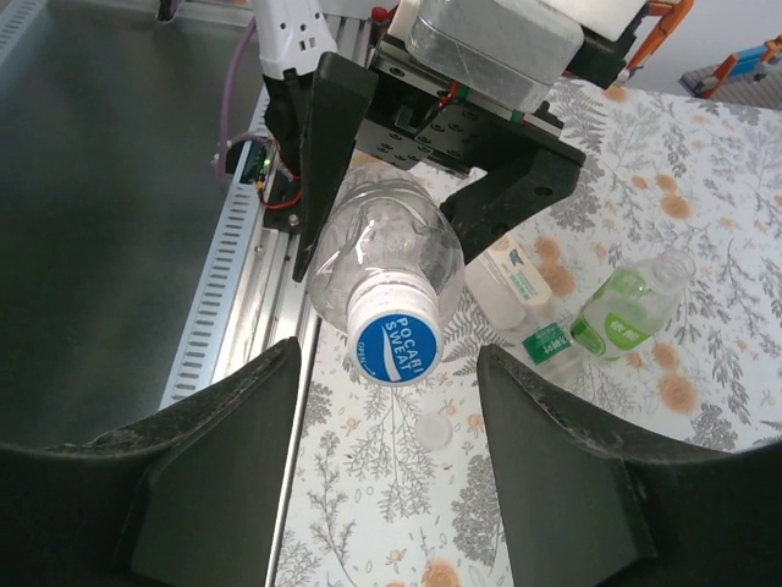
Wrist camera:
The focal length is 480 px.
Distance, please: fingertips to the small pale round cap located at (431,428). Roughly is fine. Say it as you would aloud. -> thirty-three centimetres
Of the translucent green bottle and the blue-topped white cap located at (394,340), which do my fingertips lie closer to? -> the blue-topped white cap
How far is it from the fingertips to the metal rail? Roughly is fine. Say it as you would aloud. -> forty-one centimetres
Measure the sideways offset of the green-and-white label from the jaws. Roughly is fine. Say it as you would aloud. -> right by fifteen centimetres
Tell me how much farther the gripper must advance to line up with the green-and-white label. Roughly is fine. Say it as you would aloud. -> eighteen centimetres
